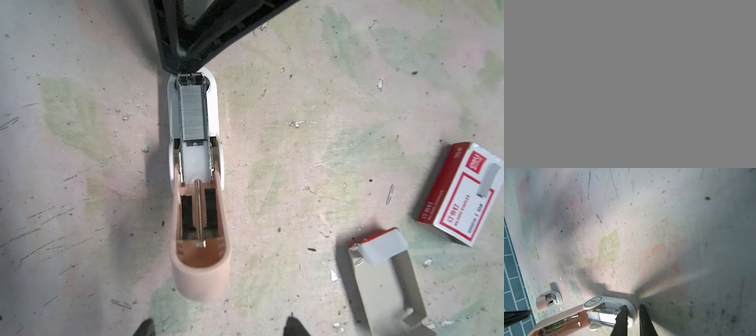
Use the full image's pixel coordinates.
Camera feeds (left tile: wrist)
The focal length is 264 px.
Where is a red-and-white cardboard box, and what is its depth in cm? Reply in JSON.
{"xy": [462, 194], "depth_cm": 15.7}
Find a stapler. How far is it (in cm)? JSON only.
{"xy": [196, 186], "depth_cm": 12.4}
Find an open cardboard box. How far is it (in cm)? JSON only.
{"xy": [385, 288], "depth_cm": 17.0}
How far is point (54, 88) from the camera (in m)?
0.147
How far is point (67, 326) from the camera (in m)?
0.155
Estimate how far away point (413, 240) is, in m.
0.171
